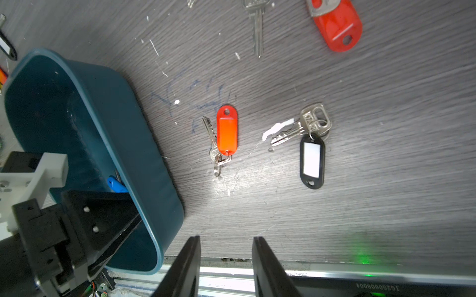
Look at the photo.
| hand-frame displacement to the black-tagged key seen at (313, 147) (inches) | right by 3, up by 1 and forward by 3 |
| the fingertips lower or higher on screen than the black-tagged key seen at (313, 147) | lower |
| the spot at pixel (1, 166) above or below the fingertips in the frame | above |
